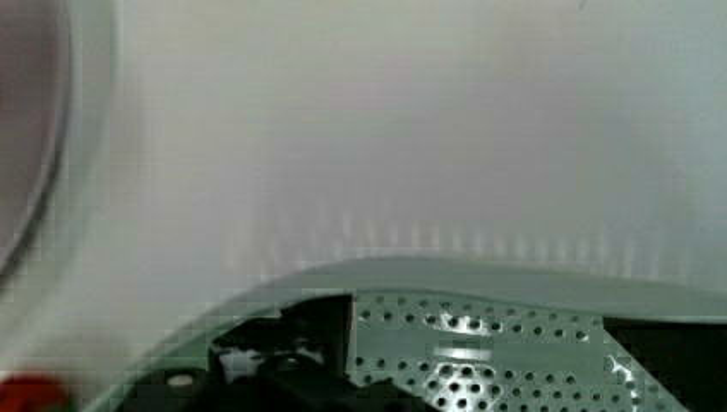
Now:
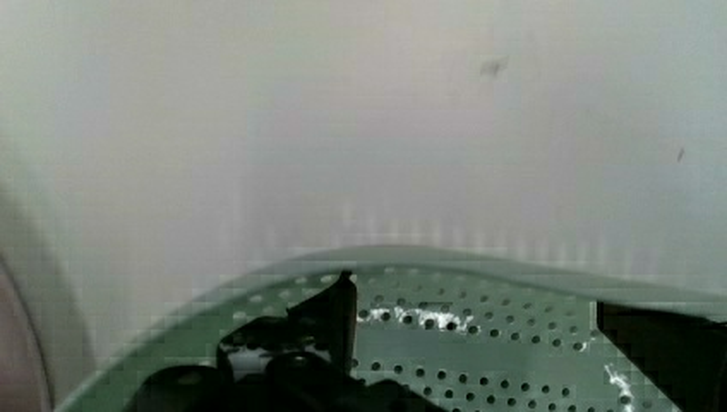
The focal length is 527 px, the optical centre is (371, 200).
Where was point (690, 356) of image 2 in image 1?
on the gripper
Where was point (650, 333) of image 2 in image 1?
on the gripper
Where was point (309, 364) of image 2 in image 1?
on the gripper
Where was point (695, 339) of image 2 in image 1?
on the gripper
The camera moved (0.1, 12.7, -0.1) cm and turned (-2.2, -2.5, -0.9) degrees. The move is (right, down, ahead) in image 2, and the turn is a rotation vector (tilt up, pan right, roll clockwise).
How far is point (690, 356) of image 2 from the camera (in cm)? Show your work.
Same point in image 1: it moves with the camera, so can't triangulate
Depth by eye ≈ 12.4 cm
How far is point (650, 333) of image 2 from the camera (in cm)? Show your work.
Same point in image 1: it moves with the camera, so can't triangulate
Depth by eye ≈ 14.2 cm
